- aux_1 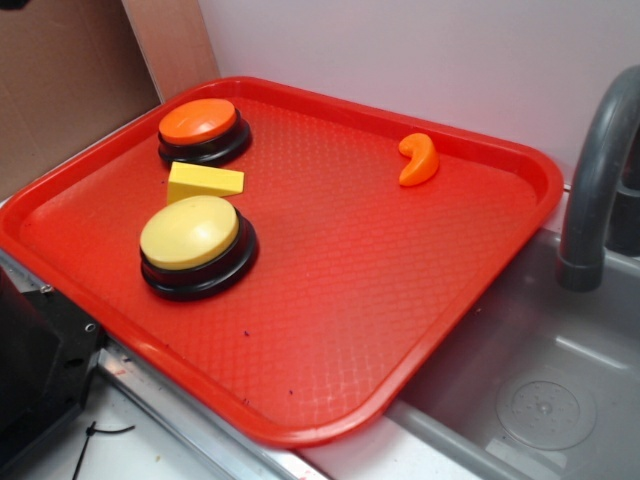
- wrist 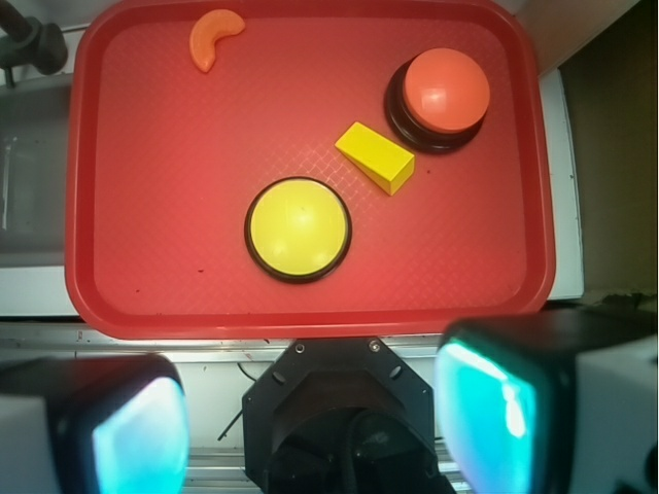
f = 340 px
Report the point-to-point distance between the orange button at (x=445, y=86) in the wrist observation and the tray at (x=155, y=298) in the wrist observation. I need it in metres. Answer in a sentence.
Measured in 3D, the distance from the orange button at (x=445, y=86) in the wrist observation to the tray at (x=155, y=298) in the wrist observation is 0.309m.

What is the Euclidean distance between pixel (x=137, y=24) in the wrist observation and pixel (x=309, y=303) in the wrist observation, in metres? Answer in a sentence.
The real-world distance between pixel (x=137, y=24) in the wrist observation and pixel (x=309, y=303) in the wrist observation is approximately 0.318m.

